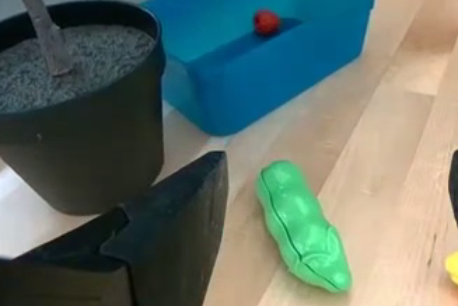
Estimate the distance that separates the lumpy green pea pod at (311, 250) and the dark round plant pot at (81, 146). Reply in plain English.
Measured in 3D, the distance from the lumpy green pea pod at (311, 250) to the dark round plant pot at (81, 146) is 13.1cm.
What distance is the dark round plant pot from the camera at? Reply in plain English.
From where the picture was taken, the dark round plant pot is about 23.8cm away.
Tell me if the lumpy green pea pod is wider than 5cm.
no
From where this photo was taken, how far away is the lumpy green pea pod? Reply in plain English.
The lumpy green pea pod has a depth from the camera of 22.7cm.
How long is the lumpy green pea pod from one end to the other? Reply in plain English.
The object referred to as the lumpy green pea pod is roughly 7.9cm long.
